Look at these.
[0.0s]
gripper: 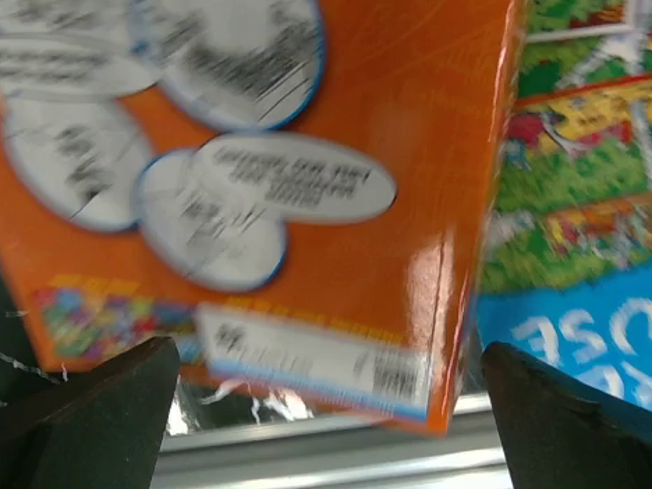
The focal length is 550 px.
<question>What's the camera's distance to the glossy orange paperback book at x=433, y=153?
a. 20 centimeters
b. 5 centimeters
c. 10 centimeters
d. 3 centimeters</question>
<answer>c.</answer>
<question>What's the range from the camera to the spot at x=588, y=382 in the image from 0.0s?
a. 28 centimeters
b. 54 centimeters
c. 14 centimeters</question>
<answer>c.</answer>
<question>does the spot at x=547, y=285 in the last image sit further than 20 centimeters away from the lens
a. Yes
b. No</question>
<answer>b.</answer>
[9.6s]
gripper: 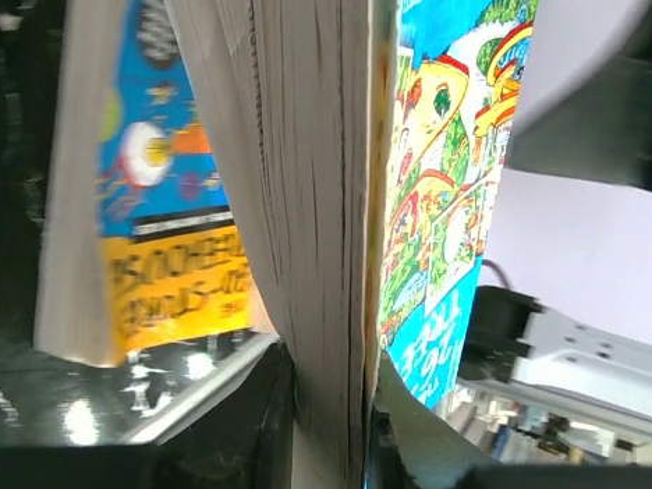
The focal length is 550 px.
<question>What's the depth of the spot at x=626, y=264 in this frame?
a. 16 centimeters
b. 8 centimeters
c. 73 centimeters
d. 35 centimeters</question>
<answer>c.</answer>
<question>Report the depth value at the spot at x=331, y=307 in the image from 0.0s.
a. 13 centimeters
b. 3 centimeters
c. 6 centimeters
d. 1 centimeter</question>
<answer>a.</answer>
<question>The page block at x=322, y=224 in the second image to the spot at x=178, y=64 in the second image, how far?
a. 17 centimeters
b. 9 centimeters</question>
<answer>a.</answer>
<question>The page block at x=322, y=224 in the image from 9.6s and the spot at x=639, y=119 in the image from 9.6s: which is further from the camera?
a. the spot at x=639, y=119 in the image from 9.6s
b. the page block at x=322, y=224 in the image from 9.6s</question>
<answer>a.</answer>
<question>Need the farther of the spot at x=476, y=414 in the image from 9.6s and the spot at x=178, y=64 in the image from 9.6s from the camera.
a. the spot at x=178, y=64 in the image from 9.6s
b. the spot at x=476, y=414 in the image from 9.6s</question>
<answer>b.</answer>
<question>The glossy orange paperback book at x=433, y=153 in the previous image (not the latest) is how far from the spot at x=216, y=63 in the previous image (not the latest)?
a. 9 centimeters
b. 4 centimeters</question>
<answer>b.</answer>
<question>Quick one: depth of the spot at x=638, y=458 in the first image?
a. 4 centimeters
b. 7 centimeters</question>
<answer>b.</answer>
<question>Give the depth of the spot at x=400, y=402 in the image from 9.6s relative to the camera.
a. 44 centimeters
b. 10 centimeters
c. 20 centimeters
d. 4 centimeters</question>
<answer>b.</answer>
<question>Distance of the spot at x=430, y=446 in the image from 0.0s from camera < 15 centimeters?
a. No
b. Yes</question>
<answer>a.</answer>
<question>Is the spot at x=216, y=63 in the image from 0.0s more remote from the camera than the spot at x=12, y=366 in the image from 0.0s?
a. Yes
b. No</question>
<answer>b.</answer>
